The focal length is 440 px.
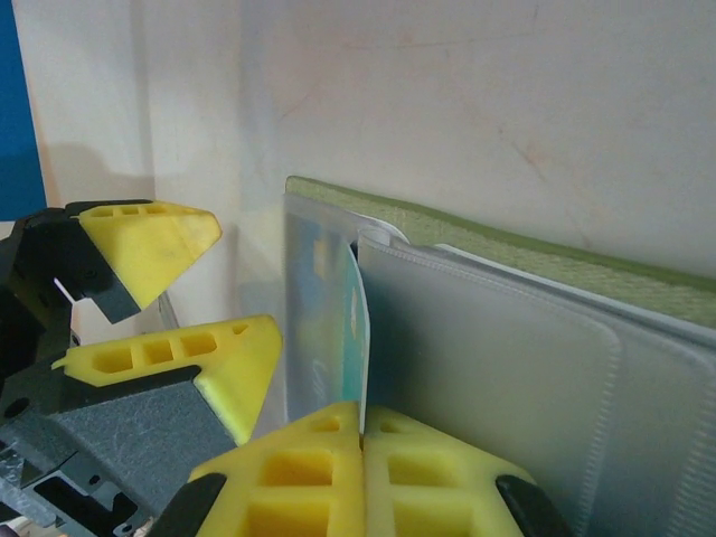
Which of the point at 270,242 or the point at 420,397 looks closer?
the point at 420,397

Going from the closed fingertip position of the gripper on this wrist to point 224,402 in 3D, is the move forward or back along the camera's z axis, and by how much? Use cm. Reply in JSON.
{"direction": "forward", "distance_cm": 3.2}

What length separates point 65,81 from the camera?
52.2 centimetres

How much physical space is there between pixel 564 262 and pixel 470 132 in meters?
0.031

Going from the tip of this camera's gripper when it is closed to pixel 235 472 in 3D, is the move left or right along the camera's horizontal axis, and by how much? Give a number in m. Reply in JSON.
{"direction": "left", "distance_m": 0.019}

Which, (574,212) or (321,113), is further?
(321,113)

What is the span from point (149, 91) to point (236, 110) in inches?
15.08

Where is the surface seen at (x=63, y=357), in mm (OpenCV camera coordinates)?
(-83, 25, 124)

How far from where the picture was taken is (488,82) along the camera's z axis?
0.078m

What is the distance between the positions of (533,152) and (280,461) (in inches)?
2.56

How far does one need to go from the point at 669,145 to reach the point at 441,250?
0.045 meters

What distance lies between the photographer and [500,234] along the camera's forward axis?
7.8 cm

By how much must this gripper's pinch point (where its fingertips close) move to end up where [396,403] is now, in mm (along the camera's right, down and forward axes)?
(9, 0, 16)

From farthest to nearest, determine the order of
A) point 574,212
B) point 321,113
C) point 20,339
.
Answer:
point 20,339 > point 321,113 > point 574,212

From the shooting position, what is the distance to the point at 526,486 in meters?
0.061

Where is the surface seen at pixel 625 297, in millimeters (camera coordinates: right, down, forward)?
(37, 4, 60)

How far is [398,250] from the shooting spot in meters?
0.103

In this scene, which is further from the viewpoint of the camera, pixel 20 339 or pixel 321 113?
pixel 20 339

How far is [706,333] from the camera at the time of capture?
5.2 cm

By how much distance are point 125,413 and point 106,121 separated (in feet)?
1.846

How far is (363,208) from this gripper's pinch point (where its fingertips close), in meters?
0.054

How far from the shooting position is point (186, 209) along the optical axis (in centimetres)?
22.4

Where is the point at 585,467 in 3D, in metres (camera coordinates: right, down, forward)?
(0.036, 0.031, 0.068)

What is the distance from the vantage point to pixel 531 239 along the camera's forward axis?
7.3 centimetres

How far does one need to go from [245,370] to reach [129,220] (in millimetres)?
117

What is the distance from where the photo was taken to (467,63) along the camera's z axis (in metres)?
0.081

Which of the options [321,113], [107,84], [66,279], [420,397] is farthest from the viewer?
[107,84]
